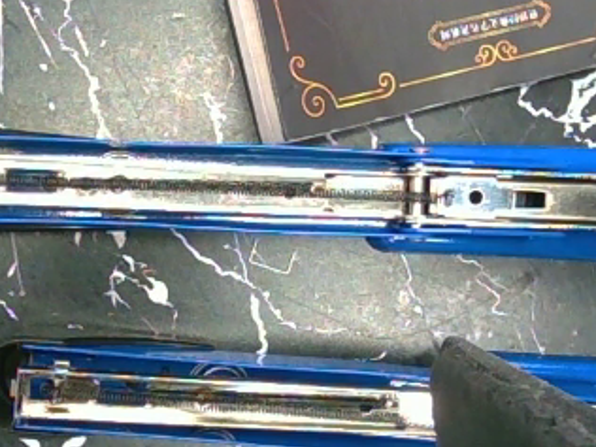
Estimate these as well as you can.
Q: Is it the case that the surface at (561, 248) is closer to the camera than the surface at (104, 172)?
A: no
Q: Is the surface at (508, 95) less than 55 cm from the camera?
A: yes
Q: Is it the case that the surface at (574, 104) is closer to the camera than the surface at (215, 389)?
A: no
Q: The surface at (280, 393) is how far from the camera? [centimetres]
A: 22.5 cm
Q: Give an estimate of the distance between the surface at (574, 104) and the surface at (104, 172). [centimetres]
A: 14.8 cm
Q: Quick one: depth of the surface at (508, 153)? [centimetres]
A: 23.8 cm
